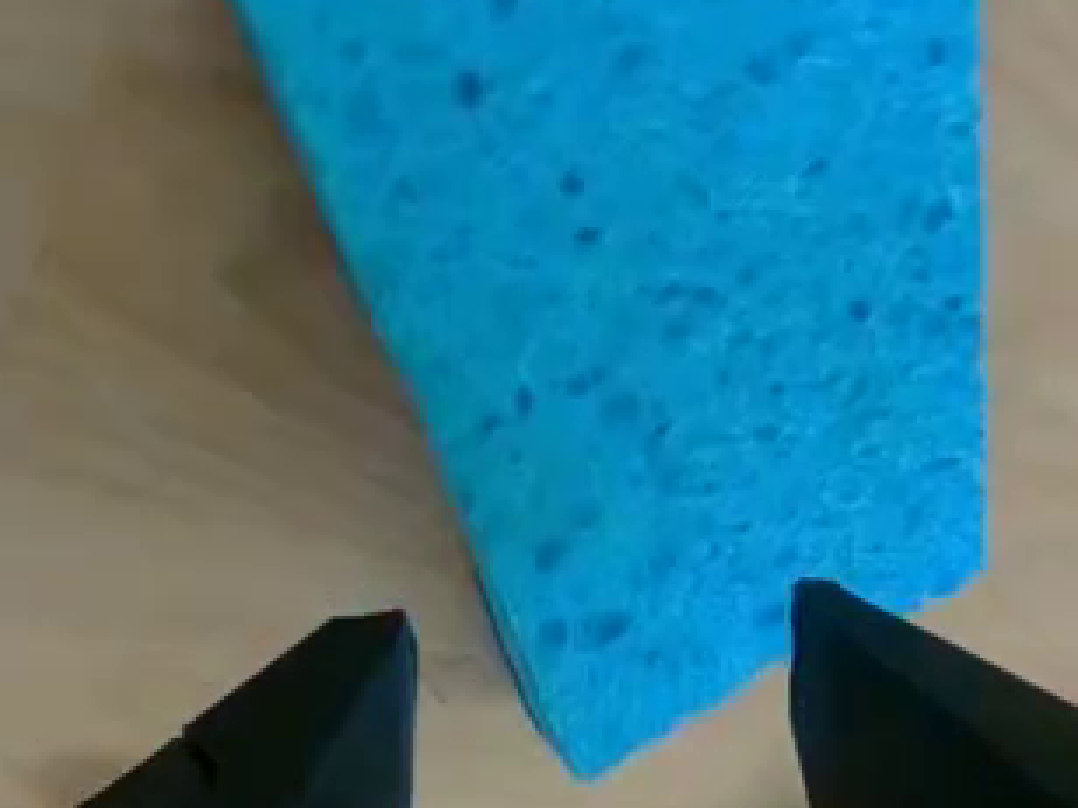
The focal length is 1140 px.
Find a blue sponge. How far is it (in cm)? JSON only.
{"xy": [610, 15], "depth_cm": 8.9}
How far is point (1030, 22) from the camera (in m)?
0.122
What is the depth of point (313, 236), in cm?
10.7
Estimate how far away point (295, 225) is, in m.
0.106
